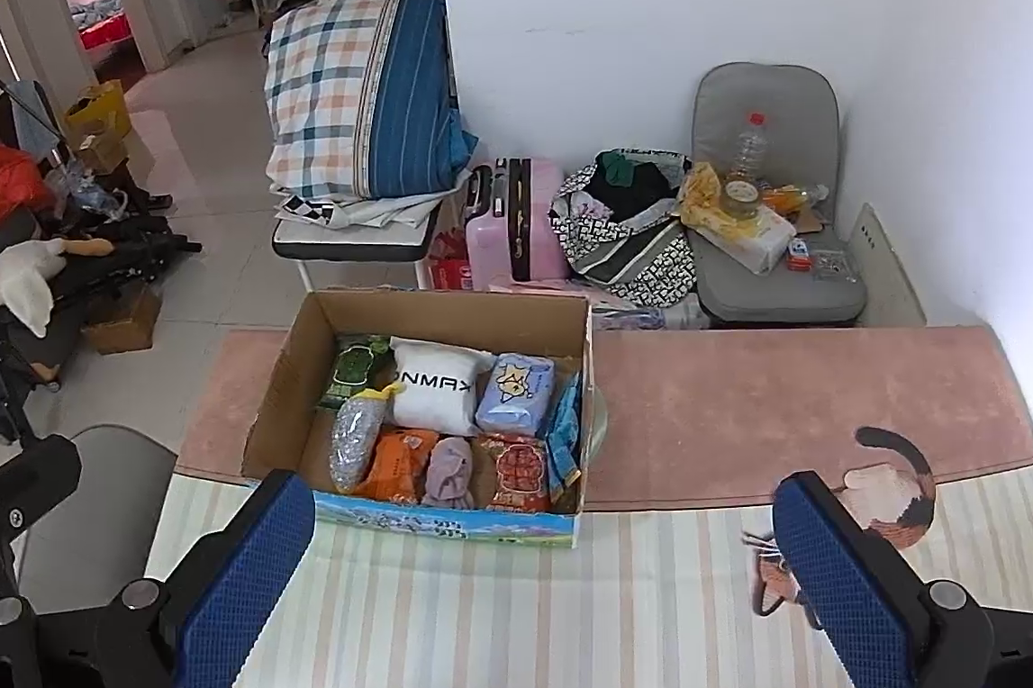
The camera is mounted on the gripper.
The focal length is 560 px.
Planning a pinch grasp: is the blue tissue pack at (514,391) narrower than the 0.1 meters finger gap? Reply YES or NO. YES.
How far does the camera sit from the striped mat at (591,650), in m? The depth is 0.463 meters.
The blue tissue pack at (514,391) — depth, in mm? I'd estimate 610 millimeters.
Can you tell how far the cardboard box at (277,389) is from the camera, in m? The depth is 0.551 meters.
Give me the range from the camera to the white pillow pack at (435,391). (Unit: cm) About 59.6 centimeters.
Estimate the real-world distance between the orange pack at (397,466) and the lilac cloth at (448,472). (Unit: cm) Roughly 5.7 centimeters.
